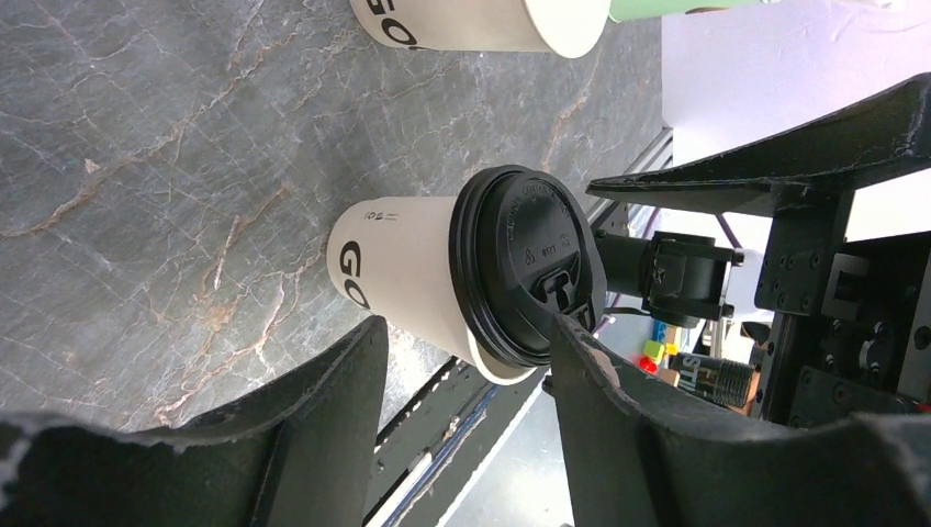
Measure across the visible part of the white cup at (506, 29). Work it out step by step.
True size ≈ 12.2 cm
Edge pixels: (365, 29), (603, 29)
Size in pixels = 603 − 365 = 238 px
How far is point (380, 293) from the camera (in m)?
0.225
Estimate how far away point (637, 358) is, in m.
0.769
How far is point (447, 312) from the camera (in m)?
0.191
